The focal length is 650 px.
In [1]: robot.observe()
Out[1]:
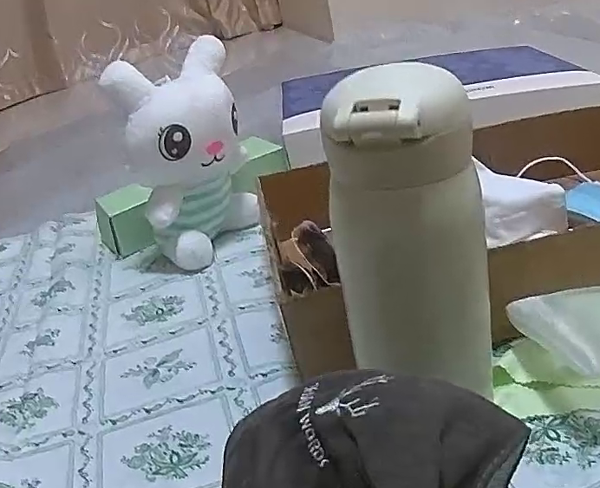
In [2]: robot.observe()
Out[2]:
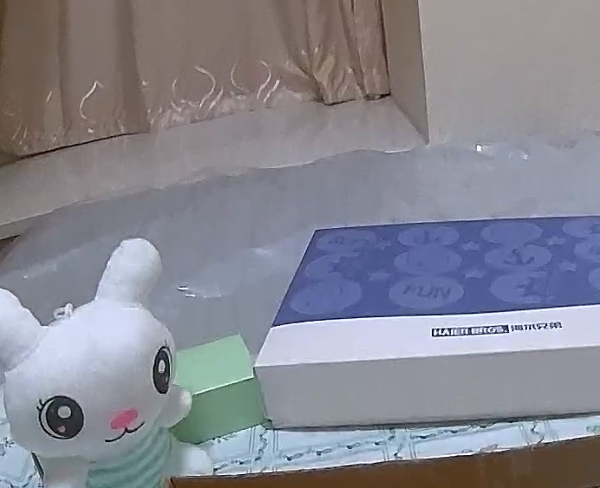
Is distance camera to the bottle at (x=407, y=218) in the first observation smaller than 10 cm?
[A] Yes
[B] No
[B] No

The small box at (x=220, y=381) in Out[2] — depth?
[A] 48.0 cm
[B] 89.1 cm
[A] 48.0 cm

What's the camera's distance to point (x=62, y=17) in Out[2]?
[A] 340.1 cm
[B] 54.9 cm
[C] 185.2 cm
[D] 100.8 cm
[C] 185.2 cm

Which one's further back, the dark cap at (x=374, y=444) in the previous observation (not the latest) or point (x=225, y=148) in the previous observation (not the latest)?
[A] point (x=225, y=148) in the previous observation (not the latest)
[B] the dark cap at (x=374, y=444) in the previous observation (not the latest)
[A] point (x=225, y=148) in the previous observation (not the latest)

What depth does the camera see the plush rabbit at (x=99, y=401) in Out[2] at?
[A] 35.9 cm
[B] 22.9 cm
[A] 35.9 cm

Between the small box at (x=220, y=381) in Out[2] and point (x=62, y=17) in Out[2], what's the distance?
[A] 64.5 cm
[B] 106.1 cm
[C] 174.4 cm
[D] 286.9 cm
[C] 174.4 cm

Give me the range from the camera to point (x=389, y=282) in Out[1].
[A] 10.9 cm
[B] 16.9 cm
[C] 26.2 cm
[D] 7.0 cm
[C] 26.2 cm

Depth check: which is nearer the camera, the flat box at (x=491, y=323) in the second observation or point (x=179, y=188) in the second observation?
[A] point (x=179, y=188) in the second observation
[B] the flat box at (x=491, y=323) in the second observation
[B] the flat box at (x=491, y=323) in the second observation

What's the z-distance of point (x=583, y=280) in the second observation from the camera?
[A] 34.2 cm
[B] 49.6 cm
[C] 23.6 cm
[B] 49.6 cm

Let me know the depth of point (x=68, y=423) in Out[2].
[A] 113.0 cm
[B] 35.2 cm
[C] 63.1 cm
[B] 35.2 cm

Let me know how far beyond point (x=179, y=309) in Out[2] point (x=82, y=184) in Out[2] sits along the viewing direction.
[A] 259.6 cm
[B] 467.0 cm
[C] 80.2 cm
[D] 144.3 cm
[C] 80.2 cm

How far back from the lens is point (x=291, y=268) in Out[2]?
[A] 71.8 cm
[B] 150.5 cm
[A] 71.8 cm

